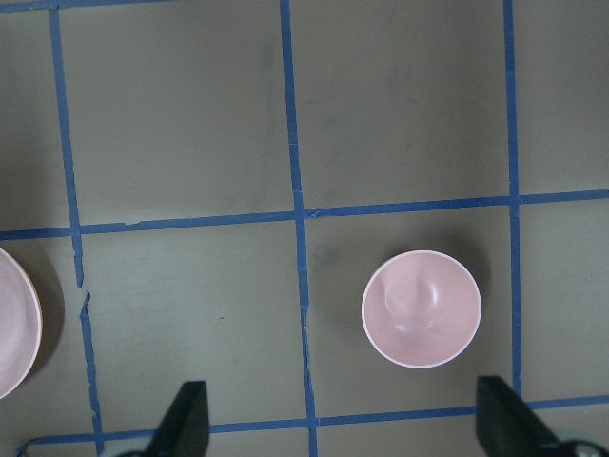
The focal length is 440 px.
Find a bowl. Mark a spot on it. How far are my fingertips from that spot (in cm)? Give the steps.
Where the fingertips would meet: pixel (339, 389), depth ≈ 16.0 cm
Bowl: pixel (421, 308), depth ≈ 48.0 cm
Ahead = object depth - fingertip depth = 48.0 - 16.0 = 32.0 cm
Right of the fingertips ≈ 11.3 cm
Down from the fingertips ≈ 2.8 cm
Straight-line distance = √(ahead² + right² + down²) = √(32.0² + 11.3² + 2.8²) = 34.1 cm
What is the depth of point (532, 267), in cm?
48.5
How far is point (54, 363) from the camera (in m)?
0.489
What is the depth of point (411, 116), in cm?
46.7
